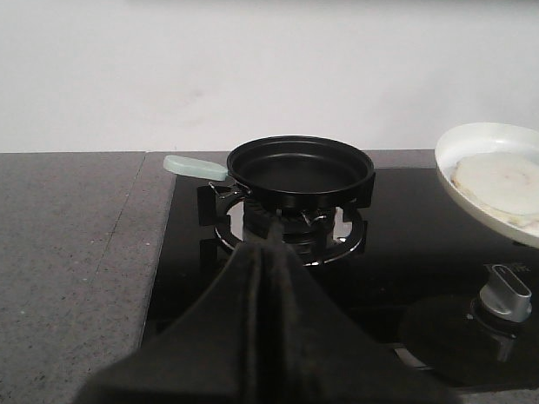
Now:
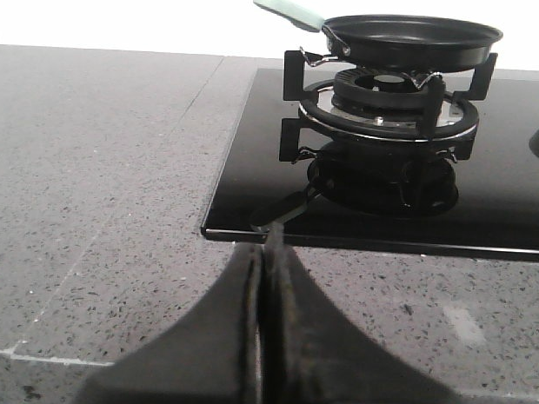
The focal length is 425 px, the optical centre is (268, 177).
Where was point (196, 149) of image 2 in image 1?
[120, 295]
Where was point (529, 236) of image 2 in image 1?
hidden
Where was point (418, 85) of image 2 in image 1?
[309, 223]
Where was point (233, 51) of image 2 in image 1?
[153, 148]
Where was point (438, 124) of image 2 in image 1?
[330, 245]
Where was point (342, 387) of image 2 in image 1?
on the gripper
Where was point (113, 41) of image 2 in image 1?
[31, 146]
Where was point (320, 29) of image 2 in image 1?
[224, 180]
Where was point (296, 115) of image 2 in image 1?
[213, 236]
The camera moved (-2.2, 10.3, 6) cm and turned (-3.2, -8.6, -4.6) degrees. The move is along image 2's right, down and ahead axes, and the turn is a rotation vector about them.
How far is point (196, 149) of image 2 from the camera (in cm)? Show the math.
Same point in image 1: (120, 295)
Lens distortion: small
Without the rotation = (120, 295) rotated by (3.2, 8.6, 4.6) degrees = (182, 257)
Parallax in y = 257 - 149 = 108 px
Pixels from centre = 257 - 177 = 80 px
Depth = (focal length · move down - pixels from centre · move ahead) / parallax = (425 · 10.3 - 80 · 6) / 108 = (4377.5 - 480) / 108 = 3897.5 / 108 = 36.1 cm
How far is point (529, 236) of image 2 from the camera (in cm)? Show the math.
Same point in image 1: hidden, so can't triangulate
Depth ≈ 25.6 cm
